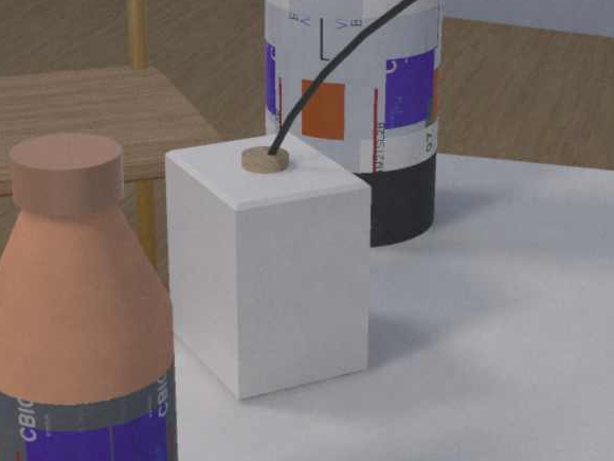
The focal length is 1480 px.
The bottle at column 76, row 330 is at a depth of 398mm.
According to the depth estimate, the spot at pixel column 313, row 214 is 579mm from the camera.
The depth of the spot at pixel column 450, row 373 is 617mm.
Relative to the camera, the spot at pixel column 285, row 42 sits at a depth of 717mm.
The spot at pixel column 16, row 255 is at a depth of 404mm.
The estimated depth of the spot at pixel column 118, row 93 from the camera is 2092mm.
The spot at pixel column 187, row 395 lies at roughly 600mm from the camera.
